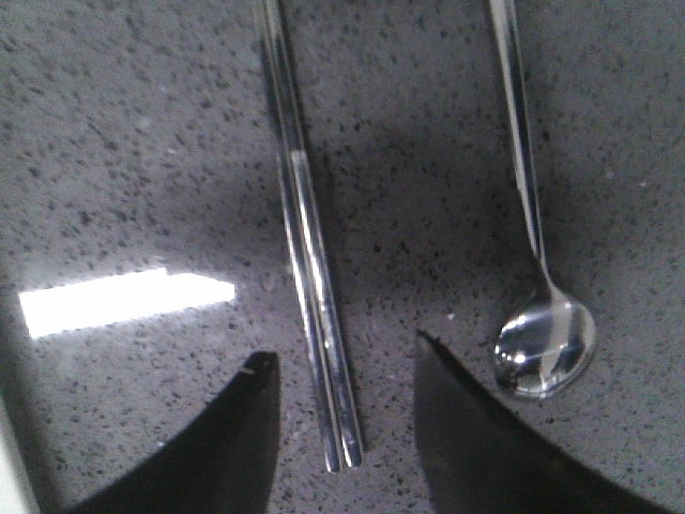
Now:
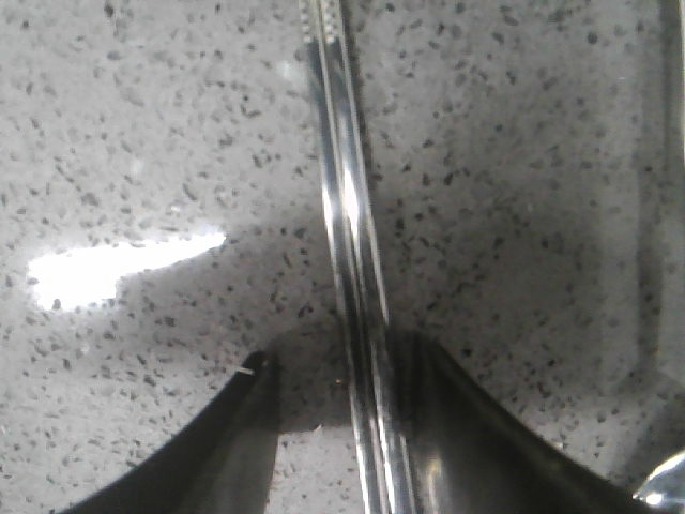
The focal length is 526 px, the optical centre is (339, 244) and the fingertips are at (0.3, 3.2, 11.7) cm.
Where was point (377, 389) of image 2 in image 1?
[314, 268]
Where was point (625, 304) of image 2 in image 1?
[483, 211]
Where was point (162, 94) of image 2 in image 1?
[163, 74]
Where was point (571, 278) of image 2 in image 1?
[444, 193]
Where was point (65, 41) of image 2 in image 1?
[99, 40]
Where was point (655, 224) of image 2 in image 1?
[497, 154]
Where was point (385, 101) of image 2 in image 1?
[312, 75]
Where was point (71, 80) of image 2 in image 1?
[101, 66]
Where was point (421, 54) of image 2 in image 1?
[334, 45]
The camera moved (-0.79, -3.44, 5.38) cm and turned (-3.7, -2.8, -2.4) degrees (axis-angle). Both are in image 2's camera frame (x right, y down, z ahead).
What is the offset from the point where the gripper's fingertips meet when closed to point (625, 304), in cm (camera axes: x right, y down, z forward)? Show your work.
Match in image 1: (483, 211)
Lens distortion: small
Corrected for the turn = (483, 211) rotated by (3.7, 2.8, 2.4) degrees = (514, 183)
Parallax in y = 183 - 304 = -121 px
Pixels from centre = 183 - 244 = -61 px
Depth = (focal length * move down - pixels from centre * move ahead) / parallax = (526 * (-3.44) - (-61) * 5.38) / (-121) = (-1809.44 - (-328.18)) / (-121) = -1481.26 / (-121) = 12.2 cm
Right of the camera = (x - centre x) * depth / focal length = (625 - 339) * 12.2 / 526 = 6.6 cm
Down from the camera = (y - centre y) * depth / focal length = (304 - 244) * 12.2 / 526 = 1.4 cm
From the fingertips = (right, down, depth) - fingertips = (6.6, 1.4, 12.2) - (0.3, 3.2, 11.7) = (6.3, -1.8, 0.5) cm
Between the fingers? no
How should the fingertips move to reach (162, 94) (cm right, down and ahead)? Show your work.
Match in image 1: (163, 74)
Lens distortion: small
Corrected for the turn = (163, 74) rotated by (3.7, 2.8, 2.4) degrees = (195, 32)
Parallax in y = 32 - 94 = -62 px
Pixels from centre = 32 - 244 = -212 px
Depth = (focal length * move down - pixels from centre * move ahead) / parallax = (526 * (-3.44) - (-212) * 5.38) / (-62) = (-1809.44 - (-1140.56)) / (-62) = -668.88 / (-62) = 10.8 cm
Right of the camera = (x - centre x) * depth / focal length = (162 - 339) * 10.8 / 526 = -3.6 cm
Down from the camera = (y - centre y) * depth / focal length = (94 - 244) * 10.8 / 526 = -3.1 cm
From the fingertips = (right, down, depth) - fingertips = (-3.6, -3.1, 10.8) - (0.3, 3.2, 11.7) = (-3.9, -6.3, -0.9) cm
Between the fingers? no
